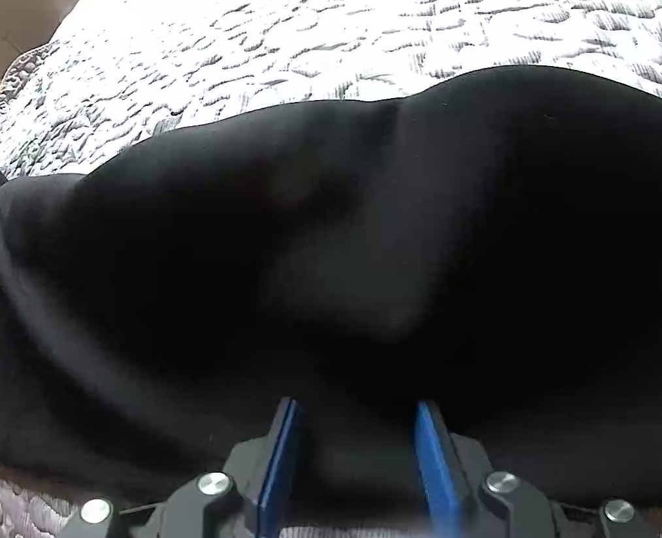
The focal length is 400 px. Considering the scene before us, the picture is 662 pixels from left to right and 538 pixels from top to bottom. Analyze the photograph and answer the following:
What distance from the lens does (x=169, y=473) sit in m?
0.124

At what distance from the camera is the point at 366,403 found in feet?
0.368

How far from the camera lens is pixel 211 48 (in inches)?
9.35

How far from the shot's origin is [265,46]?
0.693ft

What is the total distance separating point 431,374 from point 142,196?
0.116m

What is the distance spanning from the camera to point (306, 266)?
0.397 ft

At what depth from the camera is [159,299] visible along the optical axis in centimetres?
13.5

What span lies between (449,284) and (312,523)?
85mm

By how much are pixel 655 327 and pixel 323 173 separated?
109mm

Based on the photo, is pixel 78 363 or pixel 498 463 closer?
pixel 498 463

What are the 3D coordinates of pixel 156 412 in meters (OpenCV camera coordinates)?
(-0.065, 0.051, 0.131)

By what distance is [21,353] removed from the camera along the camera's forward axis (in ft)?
0.485

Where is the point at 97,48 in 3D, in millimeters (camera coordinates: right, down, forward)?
(-292, -281, 382)

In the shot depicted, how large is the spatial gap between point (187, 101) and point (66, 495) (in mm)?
225

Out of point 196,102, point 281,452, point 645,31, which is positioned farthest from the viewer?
point 196,102

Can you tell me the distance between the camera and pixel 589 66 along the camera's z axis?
0.414ft

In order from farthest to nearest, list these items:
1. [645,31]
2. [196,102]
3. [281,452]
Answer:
1. [196,102]
2. [645,31]
3. [281,452]

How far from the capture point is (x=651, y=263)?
0.281 feet

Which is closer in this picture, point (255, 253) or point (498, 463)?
point (498, 463)

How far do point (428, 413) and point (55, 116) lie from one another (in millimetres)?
426

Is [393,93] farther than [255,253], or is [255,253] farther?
[393,93]

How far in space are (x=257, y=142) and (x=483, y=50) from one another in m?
0.108

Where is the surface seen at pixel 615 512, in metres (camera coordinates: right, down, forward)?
(0.057, 0.047, 0.054)
